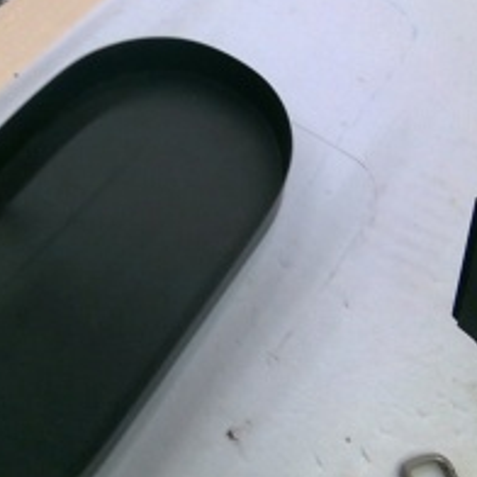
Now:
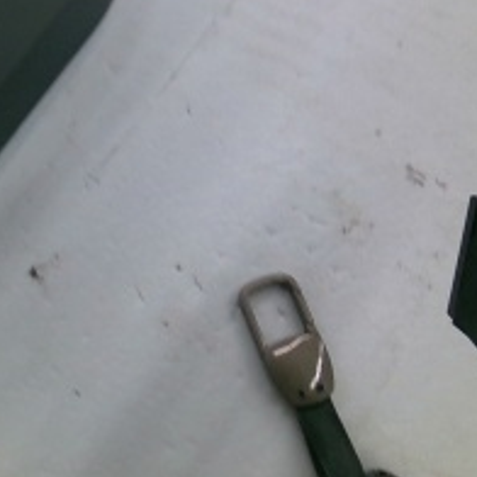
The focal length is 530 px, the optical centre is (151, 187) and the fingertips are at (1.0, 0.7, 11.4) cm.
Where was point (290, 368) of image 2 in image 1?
out of view
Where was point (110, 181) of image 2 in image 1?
[287, 360]
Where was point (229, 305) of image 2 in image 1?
[393, 476]
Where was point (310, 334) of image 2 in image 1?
out of view
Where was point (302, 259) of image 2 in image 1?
[452, 441]
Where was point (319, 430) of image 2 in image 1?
out of view
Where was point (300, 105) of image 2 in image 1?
[437, 306]
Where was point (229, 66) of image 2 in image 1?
[377, 269]
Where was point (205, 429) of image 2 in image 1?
out of view
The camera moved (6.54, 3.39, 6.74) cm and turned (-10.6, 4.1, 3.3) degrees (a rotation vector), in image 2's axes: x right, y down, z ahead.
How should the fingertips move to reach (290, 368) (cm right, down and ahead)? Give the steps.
Match in image 1: out of view, so can't triangulate
Estimated depth ≈ 16.8 cm
Right of the camera = (x - centre x) · depth / focal length = (290 - 151) · 16.8 / 530 = 4.4 cm
Down from the camera = (y - centre y) · depth / focal length = (368 - 187) · 16.8 / 530 = 5.7 cm
From the fingertips = (right, down, depth) - fingertips = (4.4, 5.7, 16.8) - (1.0, 0.7, 11.4) = (3.4, 5.0, 5.4) cm
Between the fingers? no
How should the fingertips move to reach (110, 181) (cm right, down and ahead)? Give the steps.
Match in image 1: (287, 360)
Lens distortion: small
Without the rotation = (287, 360) rotated by (10.6, -4.1, -3.3) degrees = (249, 248)
Parallax in x = 249 - 110 = 139 px
Pixels from centre = 249 - 151 = 98 px
Depth = (focal length · move right - pixels from centre · move ahead) / parallax = (530 · 6.54 - 98 · 6.74) / 139 = (3466.2 - 660.52) / 139 = 2805.68 / 139 = 20.2 cm
Right of the camera = (x - centre x) · depth / focal length = (110 - 151) · 20.2 / 530 = -1.6 cm
Down from the camera = (y - centre y) · depth / focal length = (181 - 187) · 20.2 / 530 = -0.2 cm
From the fingertips = (right, down, depth) - fingertips = (-1.6, -0.2, 20.2) - (1.0, 0.7, 11.4) = (-2.6, -0.9, 8.8) cm
Between the fingers? no
